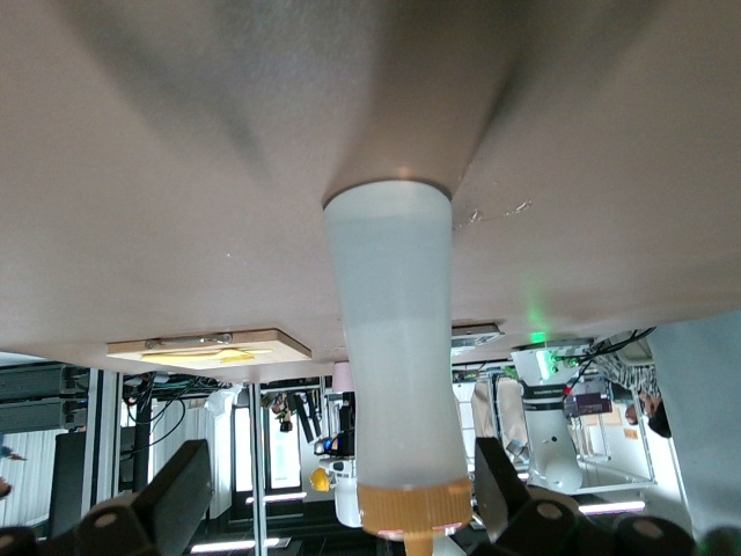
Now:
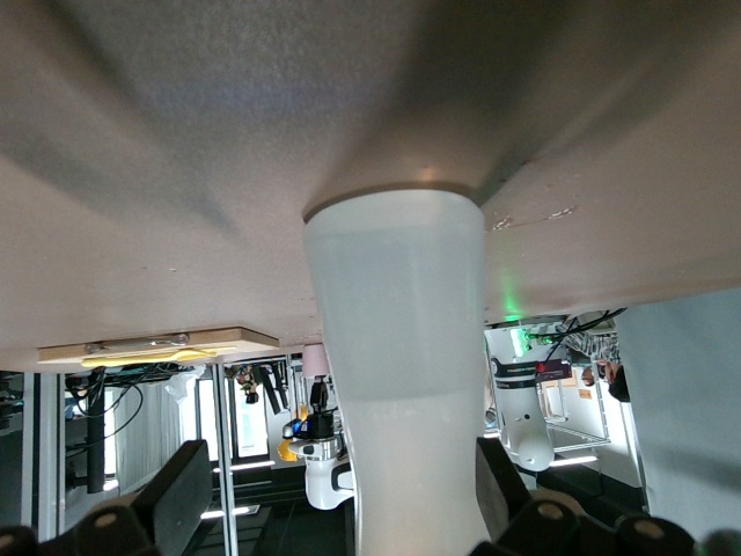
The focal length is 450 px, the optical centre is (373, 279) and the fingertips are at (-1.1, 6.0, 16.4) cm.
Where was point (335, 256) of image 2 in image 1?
[344, 242]
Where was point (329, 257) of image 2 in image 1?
[340, 243]
